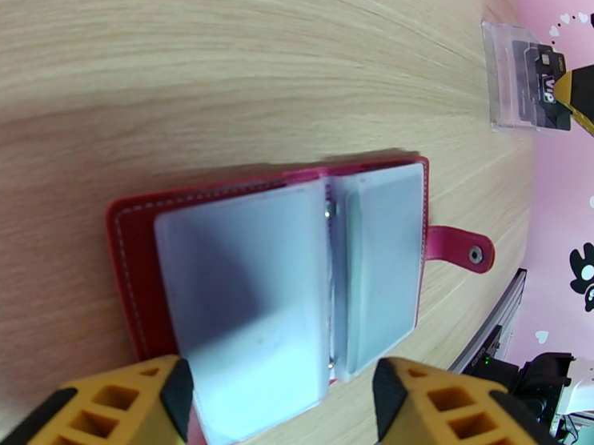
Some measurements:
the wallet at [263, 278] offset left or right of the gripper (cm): left by 0.6
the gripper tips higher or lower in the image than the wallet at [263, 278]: lower
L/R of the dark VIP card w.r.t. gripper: right
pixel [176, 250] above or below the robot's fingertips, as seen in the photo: above
